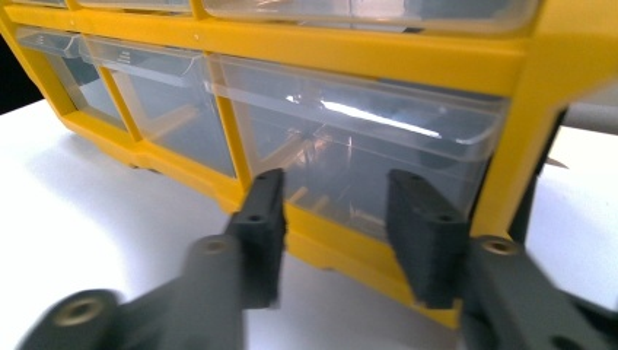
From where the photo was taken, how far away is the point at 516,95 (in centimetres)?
7.3

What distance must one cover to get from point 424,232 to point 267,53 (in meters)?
0.082

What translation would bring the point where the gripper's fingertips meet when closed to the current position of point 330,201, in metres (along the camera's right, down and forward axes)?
(0.002, 0.007, 0.043)

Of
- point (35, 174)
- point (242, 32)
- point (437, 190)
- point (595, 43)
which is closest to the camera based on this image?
point (595, 43)

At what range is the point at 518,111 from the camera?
74 millimetres

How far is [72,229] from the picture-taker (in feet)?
0.694

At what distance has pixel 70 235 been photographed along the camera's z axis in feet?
0.681

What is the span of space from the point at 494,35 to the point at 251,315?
14.7 cm

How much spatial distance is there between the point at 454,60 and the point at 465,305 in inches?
2.32

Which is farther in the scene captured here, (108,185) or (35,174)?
(35,174)

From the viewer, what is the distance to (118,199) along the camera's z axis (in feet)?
0.766

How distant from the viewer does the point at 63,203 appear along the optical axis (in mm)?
235

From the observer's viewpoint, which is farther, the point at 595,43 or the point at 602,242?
the point at 602,242

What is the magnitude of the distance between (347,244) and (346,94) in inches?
3.04

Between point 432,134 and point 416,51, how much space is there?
0.080ft

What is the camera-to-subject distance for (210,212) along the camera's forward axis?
21.4cm

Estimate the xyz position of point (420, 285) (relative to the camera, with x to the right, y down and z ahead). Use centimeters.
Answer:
(2.9, 2.8, 8.1)

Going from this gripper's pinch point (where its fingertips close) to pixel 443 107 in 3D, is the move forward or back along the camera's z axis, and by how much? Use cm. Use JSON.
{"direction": "back", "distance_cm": 2.5}

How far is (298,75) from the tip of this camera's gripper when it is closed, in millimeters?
44

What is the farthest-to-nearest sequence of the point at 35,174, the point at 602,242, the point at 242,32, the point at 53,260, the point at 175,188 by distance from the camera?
the point at 35,174 → the point at 175,188 → the point at 53,260 → the point at 602,242 → the point at 242,32

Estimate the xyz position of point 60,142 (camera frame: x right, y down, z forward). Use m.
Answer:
(-0.247, -0.032, 0.313)

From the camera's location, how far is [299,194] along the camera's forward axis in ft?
0.550

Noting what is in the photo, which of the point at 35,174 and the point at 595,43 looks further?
the point at 35,174

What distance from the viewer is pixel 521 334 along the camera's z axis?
0.049m

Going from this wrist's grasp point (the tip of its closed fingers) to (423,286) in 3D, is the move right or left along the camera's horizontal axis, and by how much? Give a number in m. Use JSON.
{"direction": "right", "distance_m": 0.020}

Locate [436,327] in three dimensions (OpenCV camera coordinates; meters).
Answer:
(0.057, 0.069, 0.141)
